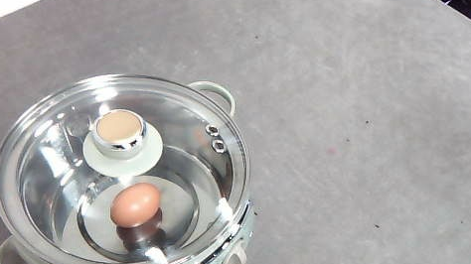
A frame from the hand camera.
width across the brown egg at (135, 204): 5.8 centimetres.
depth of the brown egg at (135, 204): 48.6 centimetres.
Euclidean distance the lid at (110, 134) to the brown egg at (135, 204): 11.1 centimetres.
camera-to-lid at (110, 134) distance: 39.4 centimetres.
